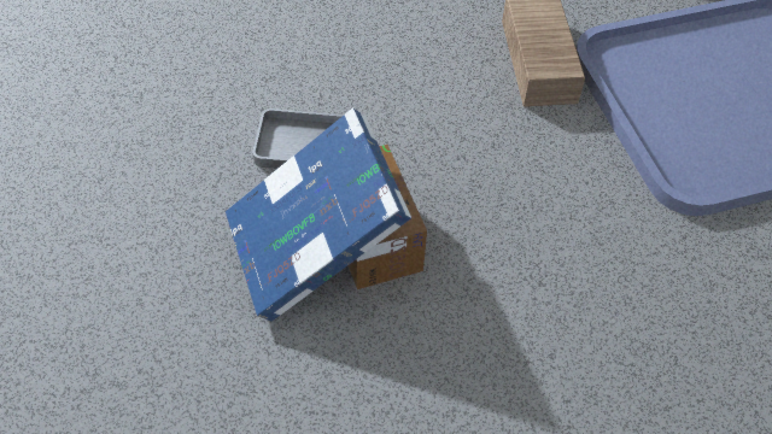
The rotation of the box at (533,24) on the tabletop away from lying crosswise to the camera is 85 degrees.
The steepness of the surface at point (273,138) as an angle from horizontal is 0 degrees.
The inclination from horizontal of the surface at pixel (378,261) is 90 degrees.
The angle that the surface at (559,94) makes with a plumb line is 0 degrees.
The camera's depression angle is 54 degrees.
